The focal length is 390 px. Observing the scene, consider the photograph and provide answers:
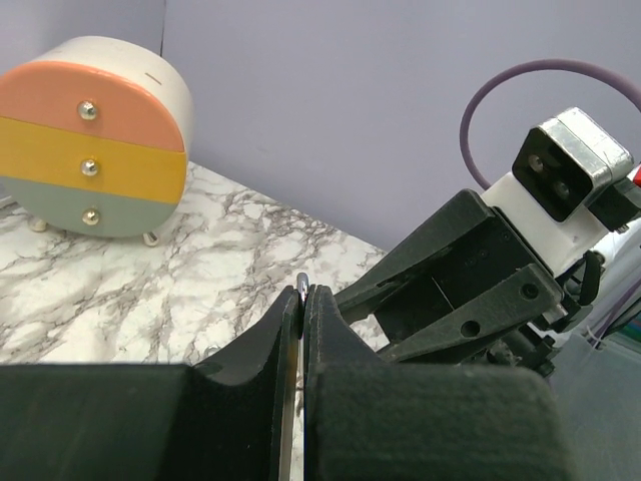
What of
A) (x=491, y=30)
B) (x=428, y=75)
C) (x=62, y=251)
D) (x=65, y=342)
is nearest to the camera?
(x=65, y=342)

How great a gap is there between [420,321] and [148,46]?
31.45 inches

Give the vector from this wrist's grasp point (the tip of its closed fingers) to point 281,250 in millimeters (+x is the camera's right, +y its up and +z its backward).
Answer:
(-69, 11, -561)

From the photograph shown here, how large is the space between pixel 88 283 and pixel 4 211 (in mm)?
193

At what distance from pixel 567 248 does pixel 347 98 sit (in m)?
0.618

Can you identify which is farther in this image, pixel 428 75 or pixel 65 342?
pixel 428 75

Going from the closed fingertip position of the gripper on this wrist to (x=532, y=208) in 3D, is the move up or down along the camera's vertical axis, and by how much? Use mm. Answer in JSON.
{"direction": "up", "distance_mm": 38}

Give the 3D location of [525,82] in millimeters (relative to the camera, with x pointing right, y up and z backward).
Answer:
(334, 271, -646)

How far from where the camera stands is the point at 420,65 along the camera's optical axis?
67.8cm

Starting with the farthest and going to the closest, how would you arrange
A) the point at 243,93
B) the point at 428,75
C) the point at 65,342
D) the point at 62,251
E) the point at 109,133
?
the point at 243,93 → the point at 428,75 → the point at 62,251 → the point at 109,133 → the point at 65,342

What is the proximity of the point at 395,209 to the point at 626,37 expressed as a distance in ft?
1.485

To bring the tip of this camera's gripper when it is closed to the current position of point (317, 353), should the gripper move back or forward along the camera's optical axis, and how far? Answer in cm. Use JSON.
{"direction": "back", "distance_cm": 6.6}

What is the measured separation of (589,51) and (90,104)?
2.338ft

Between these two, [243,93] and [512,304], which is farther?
[243,93]

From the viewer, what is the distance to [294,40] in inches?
28.24

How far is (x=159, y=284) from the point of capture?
1.832 ft

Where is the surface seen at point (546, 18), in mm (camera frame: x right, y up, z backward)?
(341, 349, -596)

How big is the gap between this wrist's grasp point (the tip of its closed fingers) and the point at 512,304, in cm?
10.4

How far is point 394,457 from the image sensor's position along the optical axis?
30 mm

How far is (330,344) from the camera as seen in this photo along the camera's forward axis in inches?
3.50

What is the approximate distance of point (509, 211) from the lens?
0.689 ft

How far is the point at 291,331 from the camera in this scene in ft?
0.335

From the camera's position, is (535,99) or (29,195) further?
(535,99)

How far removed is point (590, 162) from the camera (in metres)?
0.169

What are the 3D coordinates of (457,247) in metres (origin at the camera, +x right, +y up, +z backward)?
(0.072, -0.001, -0.211)

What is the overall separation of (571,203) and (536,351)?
0.362 m

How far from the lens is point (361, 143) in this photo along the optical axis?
774mm
